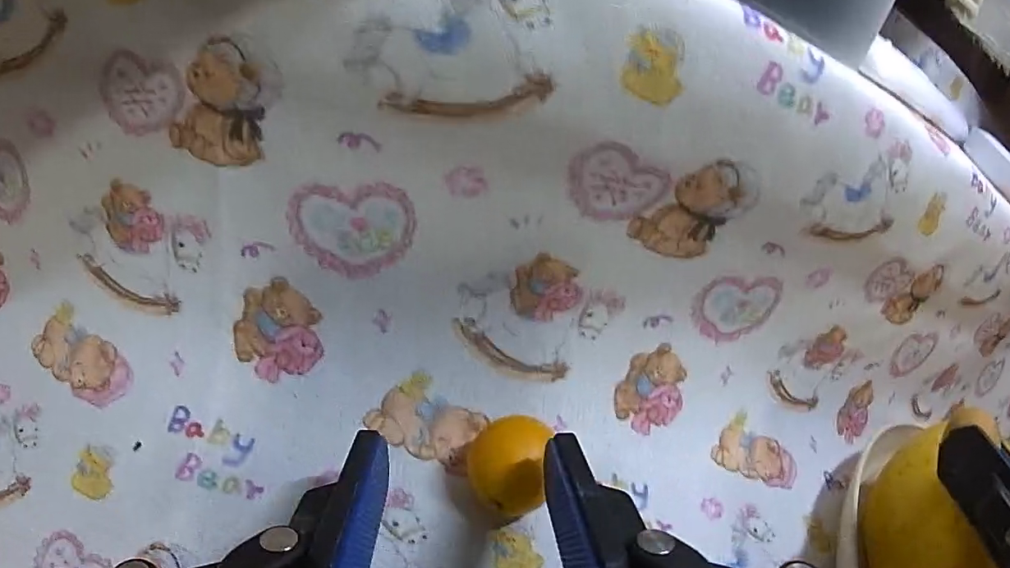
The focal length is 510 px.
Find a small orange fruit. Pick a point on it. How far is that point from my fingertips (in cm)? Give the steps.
Where the fingertips would meet: at (459, 446), depth ≈ 13.1 cm
Small orange fruit: at (509, 465), depth ≈ 13.4 cm
Ahead = object depth - fingertip depth = 13.4 - 13.1 = 0.3 cm
Right of the fingertips ≈ 1.4 cm
Down from the fingertips ≈ 0.7 cm
Straight-line distance = sqrt(ahead^2 + right^2 + down^2) = sqrt(0.3^2 + 1.4^2 + 0.7^2) = 1.6 cm
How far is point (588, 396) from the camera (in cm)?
17.2
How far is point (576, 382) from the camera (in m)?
0.171
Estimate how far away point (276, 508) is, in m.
0.131
